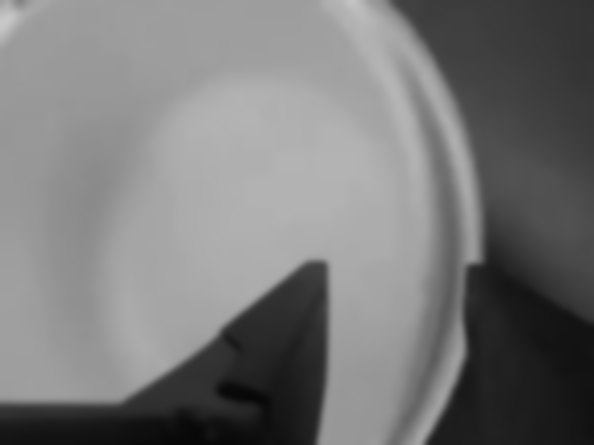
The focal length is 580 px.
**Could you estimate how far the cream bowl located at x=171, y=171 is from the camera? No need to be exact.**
9 inches

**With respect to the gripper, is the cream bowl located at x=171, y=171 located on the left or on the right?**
left

